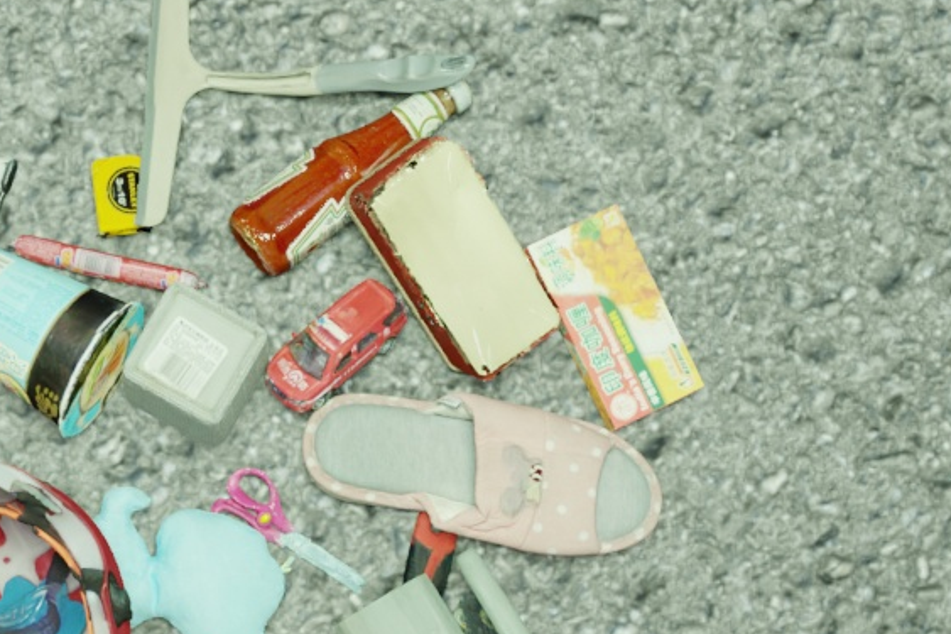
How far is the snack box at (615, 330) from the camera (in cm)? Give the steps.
Edges: (569, 225), (659, 409)
Physical span across the line of sight ~ 15.7 cm
Span in pixels = sqrt((659 - 569)**2 + (409 - 225)**2) = 205 px
Focal length ~ 1550 px
Distance = focal length * physical span / span in pixels = 1550 * 15.7 / 205 = 118.7 cm
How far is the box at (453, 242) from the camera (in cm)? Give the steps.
Edges: (393, 155), (522, 357)
Physical span across the line of sight ~ 17.5 cm
Span in pixels = sqrt((522 - 393)**2 + (357 - 155)**2) = 240 px
Distance = focal length * physical span / span in pixels = 1550 * 17.5 / 240 = 113.0 cm
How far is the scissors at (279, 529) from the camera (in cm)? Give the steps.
Edges: (215, 500), (363, 588)
Physical span across the line of sight ~ 13.1 cm
Span in pixels = sqrt((363 - 215)**2 + (588 - 500)**2) = 172 px
Distance = focal length * physical span / span in pixels = 1550 * 13.1 / 172 = 118.1 cm
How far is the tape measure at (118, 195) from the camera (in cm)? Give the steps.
Edges: (115, 155), (115, 236)
Physical span across the line of sight ~ 6.1 cm
Span in pixels = 236 - 155 = 81 px
Distance = focal length * physical span / span in pixels = 1550 * 6.1 / 81 = 116.7 cm
